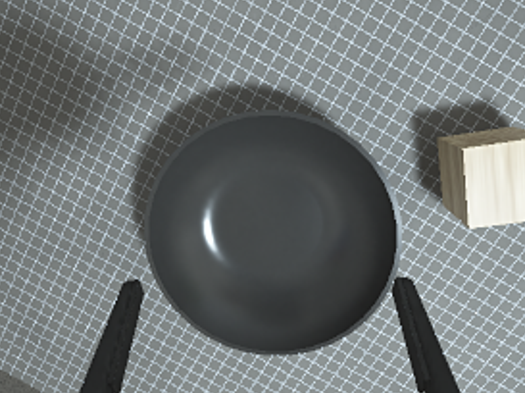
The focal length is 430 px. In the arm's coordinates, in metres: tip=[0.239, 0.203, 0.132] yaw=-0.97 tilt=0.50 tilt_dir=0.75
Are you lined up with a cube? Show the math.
Cube: pixel (499, 176)
Where the gripper would land: (288, 164)
Offset right in the image: about 0.112 m
Offset up in the image: about 0.001 m
Image right, in the arm's axes = (cos(yaw), sin(yaw)) = (cos(-0.97), sin(-0.97)) = (0.565, -0.825)
Image up, in the arm's axes = (-sin(yaw), cos(yaw)) = (0.825, 0.565)
Move = offset right * image right + offset up * image up = 0.112 * (0.565, -0.825) + 0.001 * (0.825, 0.565) = (0.064, -0.092) m
Goal = tip + move = (0.239, 0.203) + (0.064, -0.092) = (0.303, 0.111) m
Length of the move = sqrt(0.064^2 + (-0.092)^2) = 0.112 m
Lined up (within 0.02 m)? 0.112 >= 0.02, so no
